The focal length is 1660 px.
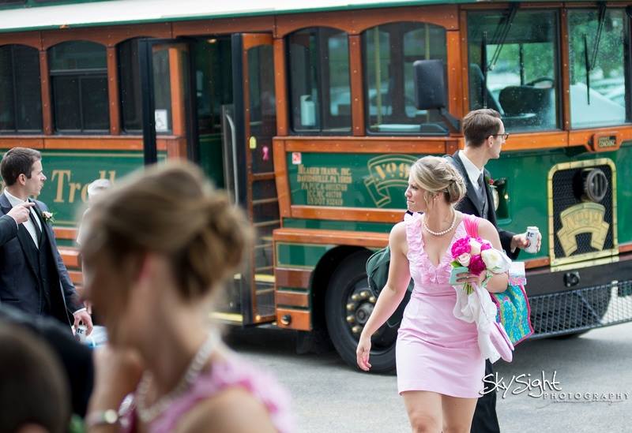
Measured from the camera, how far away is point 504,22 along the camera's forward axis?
11.7 metres

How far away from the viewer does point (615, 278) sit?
12.6 meters

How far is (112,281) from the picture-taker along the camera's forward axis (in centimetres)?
268

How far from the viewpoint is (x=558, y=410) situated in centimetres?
1036

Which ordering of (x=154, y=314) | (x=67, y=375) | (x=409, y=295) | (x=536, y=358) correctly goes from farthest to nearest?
(x=536, y=358)
(x=409, y=295)
(x=67, y=375)
(x=154, y=314)

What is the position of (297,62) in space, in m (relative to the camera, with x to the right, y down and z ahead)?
(-0.14, -1.18, 12.67)

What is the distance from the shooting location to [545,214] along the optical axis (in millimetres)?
11996

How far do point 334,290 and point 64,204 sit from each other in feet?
11.2

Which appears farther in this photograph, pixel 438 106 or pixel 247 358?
pixel 247 358

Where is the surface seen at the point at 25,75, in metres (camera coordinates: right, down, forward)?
(-2.67, -1.30, 15.24)

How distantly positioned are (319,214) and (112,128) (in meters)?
2.60

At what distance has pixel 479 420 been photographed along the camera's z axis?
26.2 ft

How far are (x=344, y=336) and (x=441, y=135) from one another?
1.79 m

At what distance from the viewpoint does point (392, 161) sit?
1183cm

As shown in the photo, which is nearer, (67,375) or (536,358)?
(67,375)

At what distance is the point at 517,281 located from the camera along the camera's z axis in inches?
299

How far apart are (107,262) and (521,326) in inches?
209

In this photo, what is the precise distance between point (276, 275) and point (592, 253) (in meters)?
2.42

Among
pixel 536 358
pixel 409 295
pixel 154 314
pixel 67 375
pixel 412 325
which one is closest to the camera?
pixel 154 314

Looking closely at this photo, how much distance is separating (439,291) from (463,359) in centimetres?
32

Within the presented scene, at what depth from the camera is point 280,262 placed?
1279cm

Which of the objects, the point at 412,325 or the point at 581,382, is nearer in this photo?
the point at 412,325

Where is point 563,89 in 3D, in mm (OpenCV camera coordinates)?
(1821, -935, 12184)
